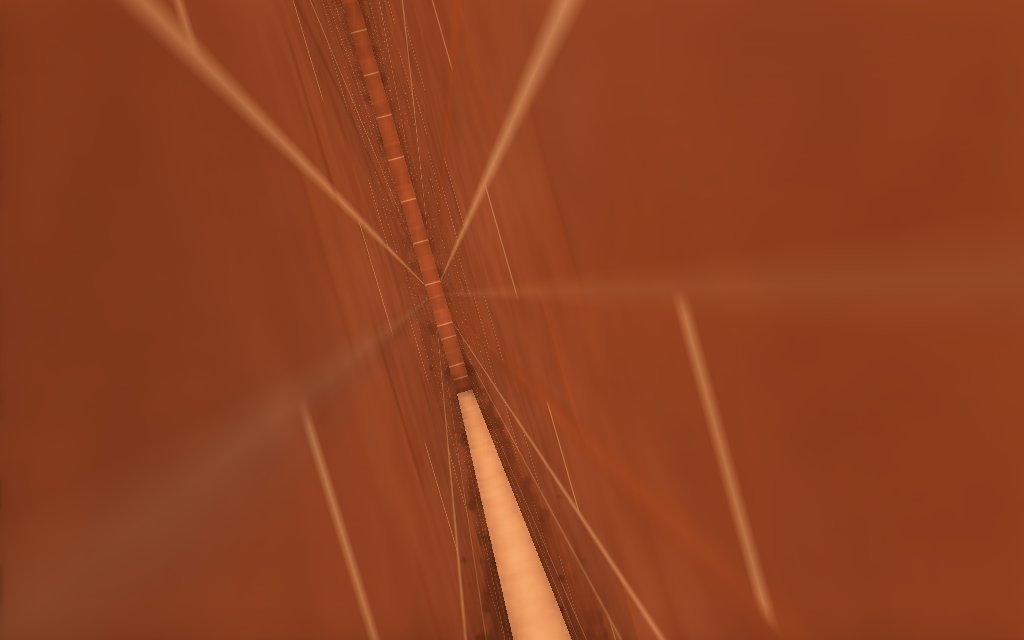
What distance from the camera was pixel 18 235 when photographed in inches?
3.02

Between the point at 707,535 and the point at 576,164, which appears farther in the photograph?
the point at 576,164

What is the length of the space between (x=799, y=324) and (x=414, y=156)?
2269 millimetres

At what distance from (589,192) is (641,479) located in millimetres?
126

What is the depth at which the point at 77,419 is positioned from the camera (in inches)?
3.06

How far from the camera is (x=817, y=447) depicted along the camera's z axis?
5.58 inches

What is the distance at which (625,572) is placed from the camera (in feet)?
1.435

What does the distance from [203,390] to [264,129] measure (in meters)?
0.157

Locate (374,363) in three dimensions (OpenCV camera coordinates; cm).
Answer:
(-7.0, 2.2, 38.3)

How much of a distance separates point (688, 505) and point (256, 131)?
184mm

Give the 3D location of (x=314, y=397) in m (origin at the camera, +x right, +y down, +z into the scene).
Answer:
(-0.054, 0.021, 0.204)

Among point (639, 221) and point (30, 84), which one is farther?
point (639, 221)

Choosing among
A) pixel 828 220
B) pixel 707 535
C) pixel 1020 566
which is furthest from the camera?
pixel 707 535

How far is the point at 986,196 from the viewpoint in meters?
0.083

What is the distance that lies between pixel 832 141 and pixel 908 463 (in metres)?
0.049

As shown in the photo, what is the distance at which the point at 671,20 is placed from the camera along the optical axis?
0.151 m

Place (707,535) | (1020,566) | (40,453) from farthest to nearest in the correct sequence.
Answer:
(707,535) > (1020,566) > (40,453)

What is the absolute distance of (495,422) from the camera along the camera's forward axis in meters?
2.026

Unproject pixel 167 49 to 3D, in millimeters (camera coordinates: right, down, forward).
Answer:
(-72, -57, 157)

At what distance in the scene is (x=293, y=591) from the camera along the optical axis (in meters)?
0.134

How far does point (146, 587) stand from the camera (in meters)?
0.082

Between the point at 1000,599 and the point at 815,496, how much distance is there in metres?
0.049
